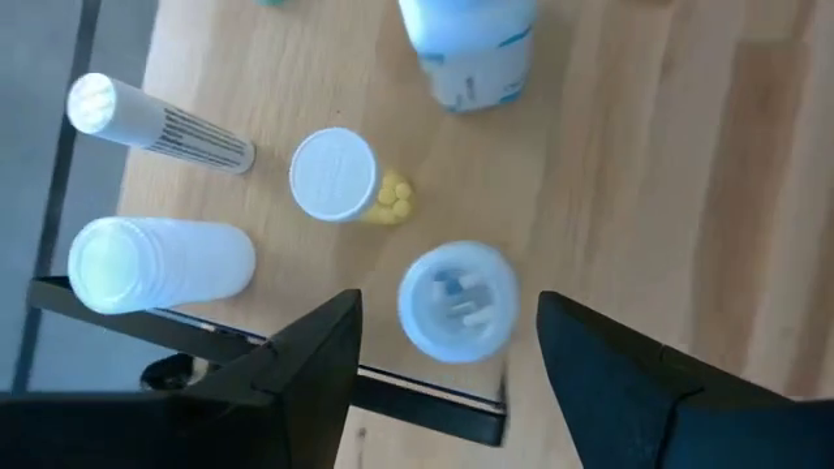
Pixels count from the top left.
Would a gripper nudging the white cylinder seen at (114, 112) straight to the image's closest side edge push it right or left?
left

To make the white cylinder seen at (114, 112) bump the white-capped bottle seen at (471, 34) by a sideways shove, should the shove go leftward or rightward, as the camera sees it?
rightward

